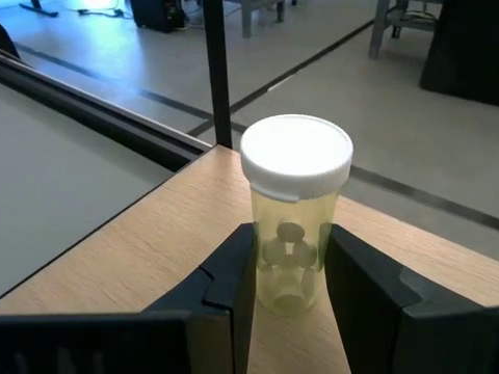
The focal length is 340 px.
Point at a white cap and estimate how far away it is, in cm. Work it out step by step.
Pixel: (295, 147)
Edges: (241, 158), (350, 158)
Size in pixels = 350 − 241 = 109 px
Physical size ≈ 2.5 cm
Distance from the camera = focal length × physical size ÷ size in pixels = 340 × 2.5 ÷ 109 = 7.8 cm
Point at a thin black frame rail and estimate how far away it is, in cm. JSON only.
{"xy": [161, 144], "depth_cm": 23.3}
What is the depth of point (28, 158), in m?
0.237
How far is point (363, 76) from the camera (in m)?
2.280
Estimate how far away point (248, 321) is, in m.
0.087
